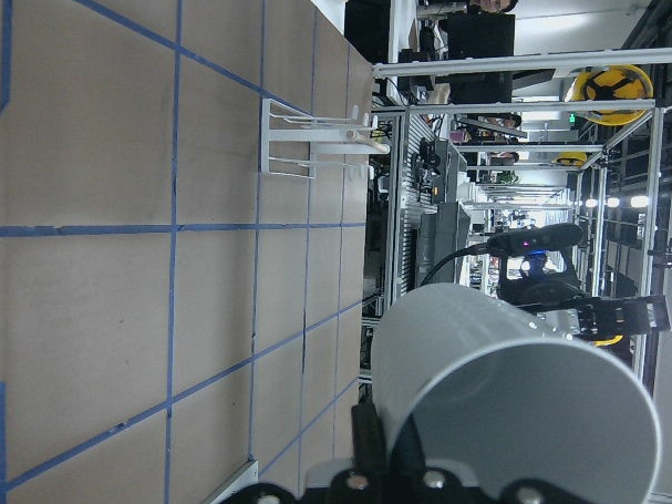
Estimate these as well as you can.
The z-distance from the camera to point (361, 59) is 1.43m.
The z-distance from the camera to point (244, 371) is 0.91m.
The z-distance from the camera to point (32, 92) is 0.48m.
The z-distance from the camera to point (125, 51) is 0.59m.
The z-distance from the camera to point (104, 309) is 0.58m.
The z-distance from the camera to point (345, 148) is 1.06m.
